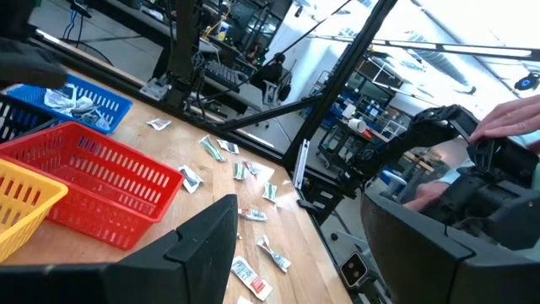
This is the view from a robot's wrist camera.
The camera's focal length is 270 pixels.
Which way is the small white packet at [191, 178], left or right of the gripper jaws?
left
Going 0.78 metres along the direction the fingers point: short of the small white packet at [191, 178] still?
no
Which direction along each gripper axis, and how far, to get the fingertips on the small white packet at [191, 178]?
left by 0.149 metres; down by 0.143 metres; forward by 0.331 metres
